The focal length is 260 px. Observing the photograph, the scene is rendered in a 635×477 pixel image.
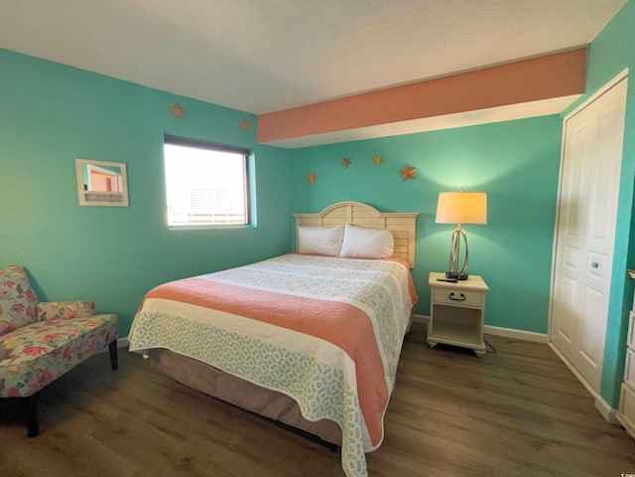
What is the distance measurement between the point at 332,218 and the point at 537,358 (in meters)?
2.44

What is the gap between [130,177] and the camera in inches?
96.3

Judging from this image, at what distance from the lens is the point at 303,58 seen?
2.04m

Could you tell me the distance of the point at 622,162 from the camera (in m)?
1.53

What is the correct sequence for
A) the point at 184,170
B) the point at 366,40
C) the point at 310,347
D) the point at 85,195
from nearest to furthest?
the point at 310,347
the point at 366,40
the point at 85,195
the point at 184,170

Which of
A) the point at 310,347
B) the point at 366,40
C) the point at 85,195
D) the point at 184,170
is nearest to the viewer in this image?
the point at 310,347

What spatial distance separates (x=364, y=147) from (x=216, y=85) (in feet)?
5.71

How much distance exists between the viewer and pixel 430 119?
8.11ft

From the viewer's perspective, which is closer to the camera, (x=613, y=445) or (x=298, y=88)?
(x=613, y=445)

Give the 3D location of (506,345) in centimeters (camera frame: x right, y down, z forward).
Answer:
(178, 100, 247)

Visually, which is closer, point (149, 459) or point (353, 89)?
point (149, 459)

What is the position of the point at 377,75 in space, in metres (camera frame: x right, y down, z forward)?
(0.52, -1.42, 2.29)

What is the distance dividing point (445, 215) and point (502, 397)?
142 centimetres

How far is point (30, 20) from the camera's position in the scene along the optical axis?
1.62 m

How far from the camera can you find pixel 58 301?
6.95 ft

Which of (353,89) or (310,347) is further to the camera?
(353,89)

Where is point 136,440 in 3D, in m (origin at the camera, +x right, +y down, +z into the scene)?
(-0.99, 1.10, 1.43)

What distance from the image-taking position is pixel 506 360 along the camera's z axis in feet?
7.25

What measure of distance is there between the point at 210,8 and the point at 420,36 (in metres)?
1.33

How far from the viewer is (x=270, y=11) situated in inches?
61.3

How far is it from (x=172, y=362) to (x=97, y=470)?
60cm

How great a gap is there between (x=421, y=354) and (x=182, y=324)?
1956 mm

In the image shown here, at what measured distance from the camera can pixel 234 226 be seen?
3314 millimetres
